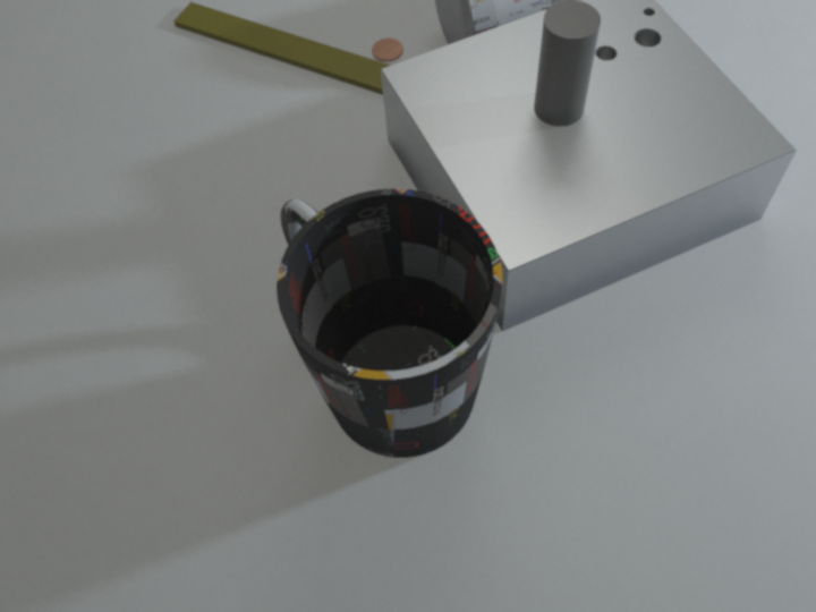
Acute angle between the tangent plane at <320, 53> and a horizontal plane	0 deg
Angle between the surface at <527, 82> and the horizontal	0 deg
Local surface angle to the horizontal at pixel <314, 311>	85 deg
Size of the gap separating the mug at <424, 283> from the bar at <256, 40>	15 centimeters
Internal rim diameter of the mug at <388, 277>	8 centimeters
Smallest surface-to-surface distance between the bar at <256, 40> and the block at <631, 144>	3 centimeters
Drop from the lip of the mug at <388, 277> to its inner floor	10 centimeters
